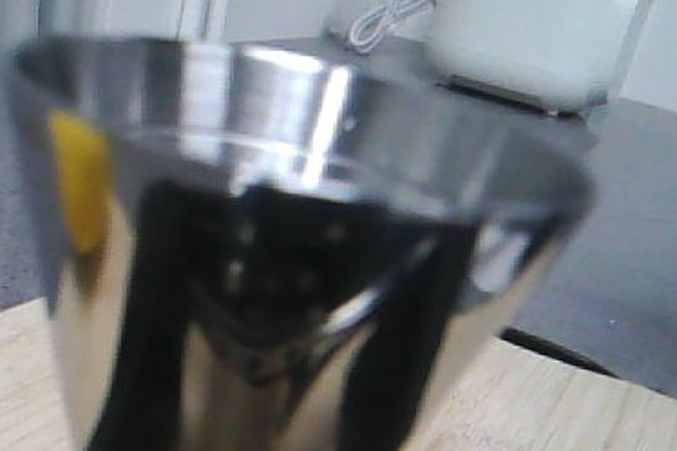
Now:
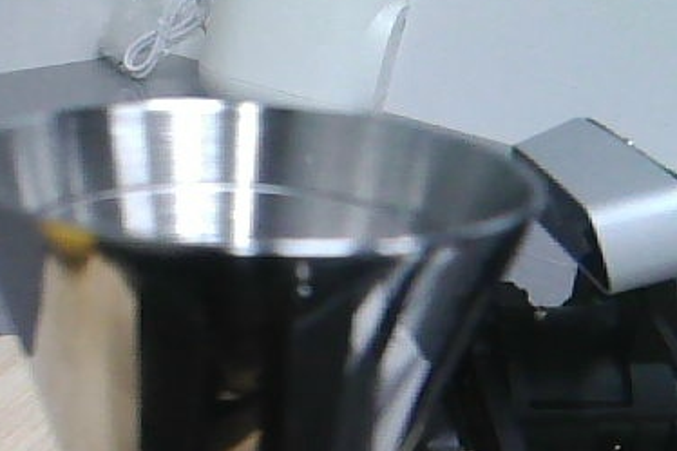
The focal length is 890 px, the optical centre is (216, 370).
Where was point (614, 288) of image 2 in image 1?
moved
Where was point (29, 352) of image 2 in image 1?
moved
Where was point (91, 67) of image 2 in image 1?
[318, 43]
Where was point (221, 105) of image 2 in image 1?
moved
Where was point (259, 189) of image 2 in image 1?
moved
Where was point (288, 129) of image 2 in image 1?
moved
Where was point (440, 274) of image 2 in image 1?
moved
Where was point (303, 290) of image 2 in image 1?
moved
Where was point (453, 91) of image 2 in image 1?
out of view
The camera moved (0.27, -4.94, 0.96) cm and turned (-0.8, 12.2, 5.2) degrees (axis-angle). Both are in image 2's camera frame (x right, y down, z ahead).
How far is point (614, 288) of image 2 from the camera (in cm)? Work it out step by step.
Same point in image 1: it moved, so can't triangulate
Depth by eye ≈ 23.0 cm
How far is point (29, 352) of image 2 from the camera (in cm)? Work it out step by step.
Same point in image 1: it moved, so can't triangulate
Depth by eye ≈ 7.4 cm
